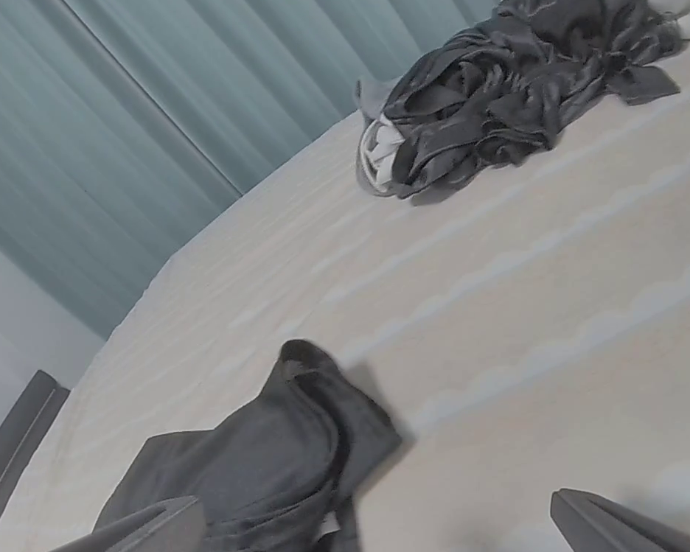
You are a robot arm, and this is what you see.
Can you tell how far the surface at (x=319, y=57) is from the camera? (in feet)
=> Roughly 4.6 ft from the viewpoint.
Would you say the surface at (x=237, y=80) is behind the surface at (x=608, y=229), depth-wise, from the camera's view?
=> Yes.
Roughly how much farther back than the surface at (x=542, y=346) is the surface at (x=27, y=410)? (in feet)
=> Looks like 5.5 ft.
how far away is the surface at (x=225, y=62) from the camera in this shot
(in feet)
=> Depth: 4.7 ft.
